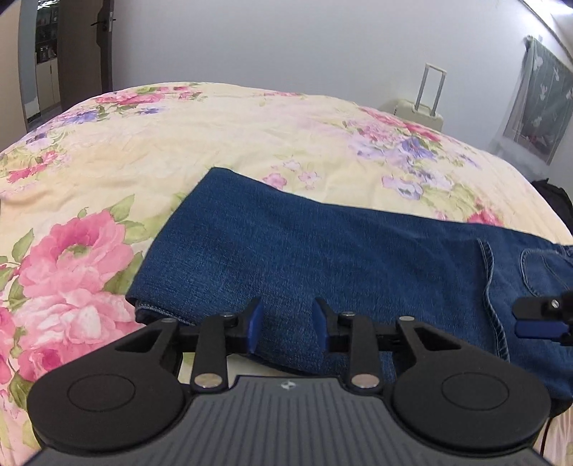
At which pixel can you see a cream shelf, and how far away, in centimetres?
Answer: I can't tell, because I don't see any cream shelf.
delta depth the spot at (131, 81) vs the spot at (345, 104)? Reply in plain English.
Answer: Close to 95.9 cm.
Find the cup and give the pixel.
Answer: I can't spot any cup.
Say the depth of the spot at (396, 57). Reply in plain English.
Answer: I'd estimate 145.6 cm.
